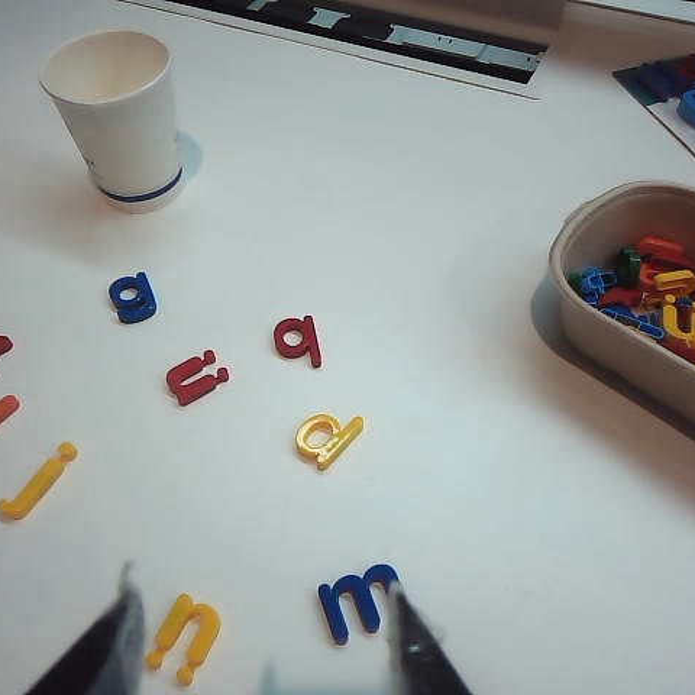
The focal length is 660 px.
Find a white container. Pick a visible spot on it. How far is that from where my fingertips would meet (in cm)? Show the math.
Where the fingertips would meet: pixel (262, 601), depth ≈ 9.6 cm
White container: pixel (107, 78), depth ≈ 40.3 cm
Ahead = object depth - fingertip depth = 40.3 - 9.6 = 30.7 cm
Right of the fingertips ≈ -12.3 cm
Down from the fingertips ≈ -20.0 cm
Straight-line distance = √(ahead² + right² + down²) = √(30.7² + (-12.3)² + (-20.0)²) = 38.6 cm
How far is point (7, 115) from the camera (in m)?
0.490
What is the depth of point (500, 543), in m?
0.284
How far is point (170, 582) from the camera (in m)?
0.278
